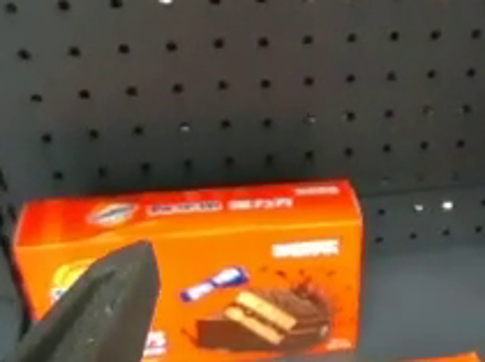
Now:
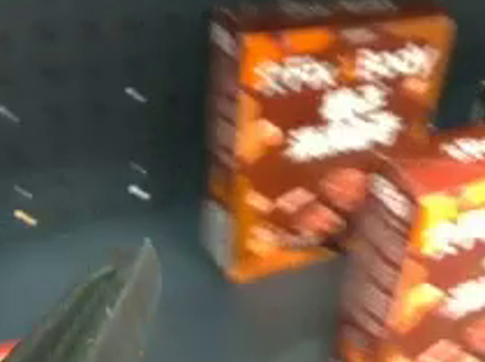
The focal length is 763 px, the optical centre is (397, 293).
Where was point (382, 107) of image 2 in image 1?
out of view
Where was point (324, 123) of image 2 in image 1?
out of view
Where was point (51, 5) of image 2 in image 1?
[484, 50]
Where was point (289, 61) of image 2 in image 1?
out of view
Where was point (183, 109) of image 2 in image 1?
out of view
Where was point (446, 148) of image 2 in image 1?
out of view
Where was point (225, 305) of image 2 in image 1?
out of view
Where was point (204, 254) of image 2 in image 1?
out of view
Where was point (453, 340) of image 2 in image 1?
out of view
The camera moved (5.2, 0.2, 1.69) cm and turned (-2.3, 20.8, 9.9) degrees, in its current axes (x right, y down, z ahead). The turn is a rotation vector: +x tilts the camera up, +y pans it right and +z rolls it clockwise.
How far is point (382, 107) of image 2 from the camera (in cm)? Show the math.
Match in image 1: out of view, so can't triangulate
Estimated depth: about 49.0 cm
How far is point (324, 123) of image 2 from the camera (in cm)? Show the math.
Match in image 1: out of view, so can't triangulate
Estimated depth: about 46.0 cm
